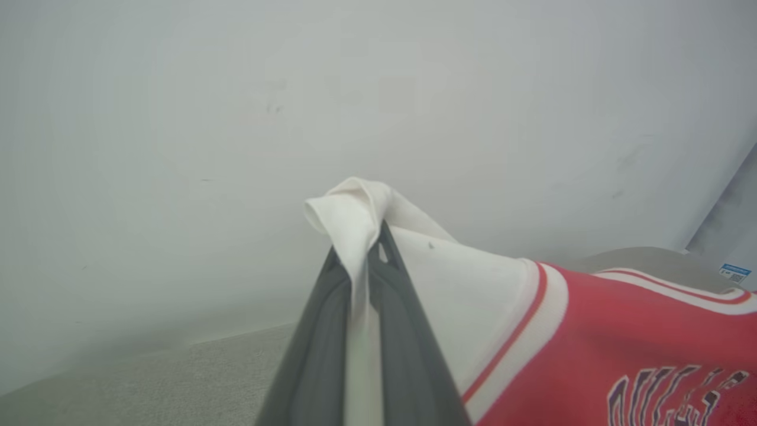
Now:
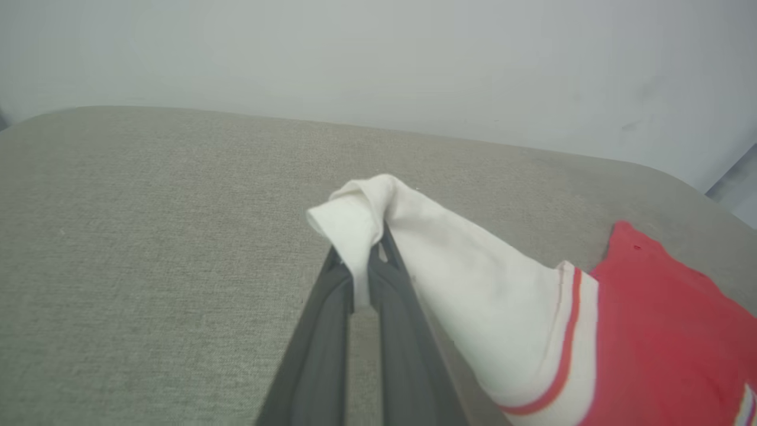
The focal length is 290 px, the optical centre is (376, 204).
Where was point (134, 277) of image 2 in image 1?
out of view
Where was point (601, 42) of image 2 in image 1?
[595, 150]
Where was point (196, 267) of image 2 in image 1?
out of view
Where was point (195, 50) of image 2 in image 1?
[158, 254]
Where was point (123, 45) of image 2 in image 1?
[79, 264]
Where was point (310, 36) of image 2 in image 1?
[283, 217]
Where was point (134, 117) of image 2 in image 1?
[88, 407]
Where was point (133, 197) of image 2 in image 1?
out of view
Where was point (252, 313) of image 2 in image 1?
out of view
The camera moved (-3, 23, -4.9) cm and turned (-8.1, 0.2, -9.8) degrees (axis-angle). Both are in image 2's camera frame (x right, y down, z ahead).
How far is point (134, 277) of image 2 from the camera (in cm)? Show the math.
In image 1: out of view, so can't triangulate
Depth by eye ≈ 18.2 cm
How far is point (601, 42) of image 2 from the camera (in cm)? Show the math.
In image 1: (595, 150)
Lens distortion: too large to triangulate
Depth by eye ≈ 58.1 cm
